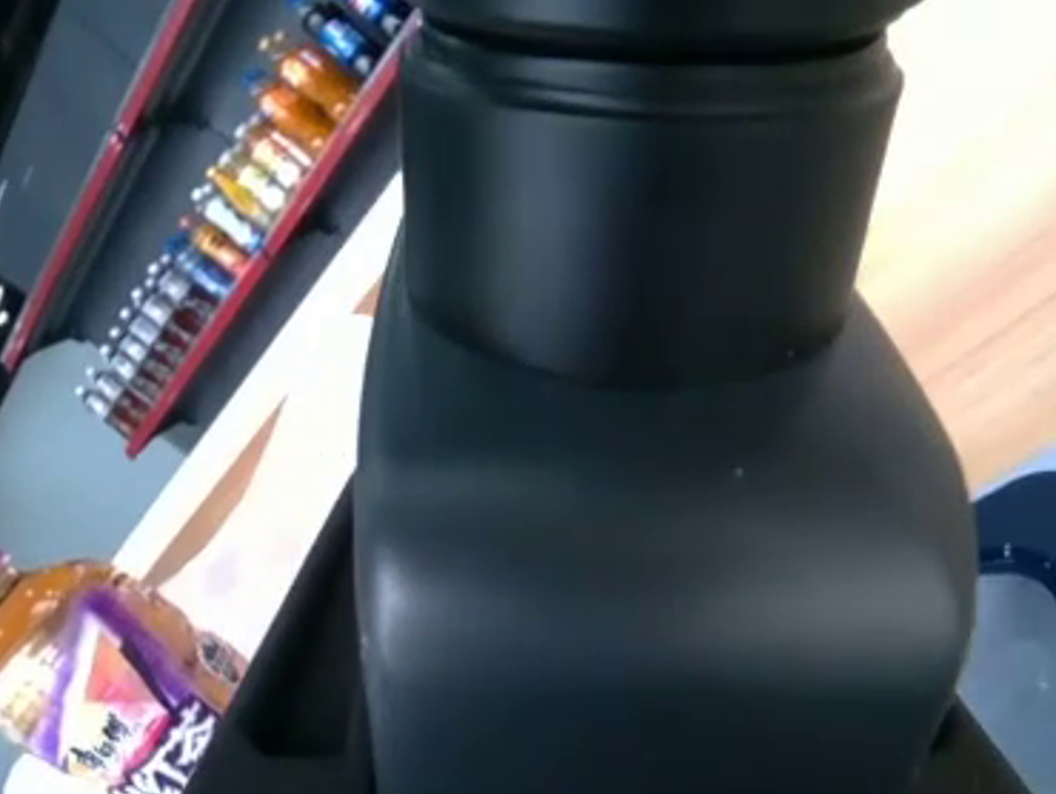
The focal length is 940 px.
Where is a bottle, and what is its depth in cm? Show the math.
Pixel: (107, 681)
Endpoints: (12, 737), (113, 568)
Apparent size = sqrt((113 - 12)^2 + (737 - 568)^2) = 197 px
Physical size: about 6.1 cm
Distance = focal length * physical size / apparent size = 940 * 6.1 / 197 = 29.1 cm
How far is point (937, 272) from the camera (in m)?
0.35
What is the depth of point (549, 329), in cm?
6.2
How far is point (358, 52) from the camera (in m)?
1.68
